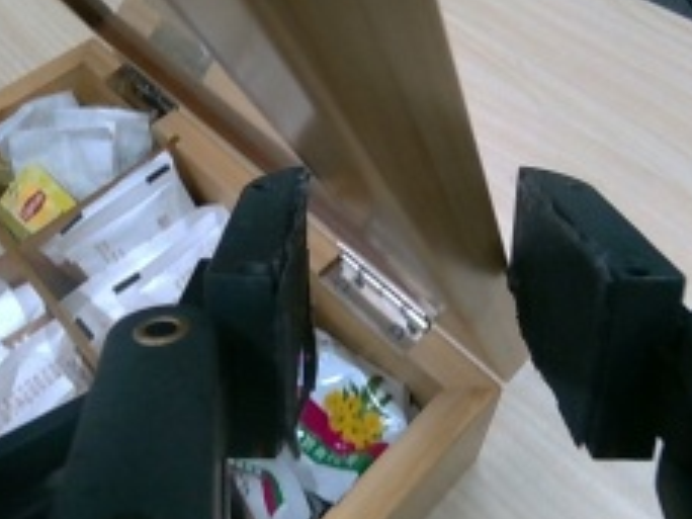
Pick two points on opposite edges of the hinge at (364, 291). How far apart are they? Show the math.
Actual size ~ 3.7 cm
Edge pixels: (331, 264), (421, 337)
Apparent size = sqrt((421 - 331)**2 + (337 - 264)**2) = 116 px
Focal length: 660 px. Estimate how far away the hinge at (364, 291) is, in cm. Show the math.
Distance from the camera = focal length * actual size / apparent size = 660 * 3.7 / 116 = 21.1 cm
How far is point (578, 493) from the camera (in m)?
0.239
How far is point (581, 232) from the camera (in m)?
0.080
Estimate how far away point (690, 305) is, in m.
0.283
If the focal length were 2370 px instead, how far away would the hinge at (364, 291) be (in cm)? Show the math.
Distance from the camera = focal length * actual size / apparent size = 2370 * 3.7 / 116 = 75.6 cm
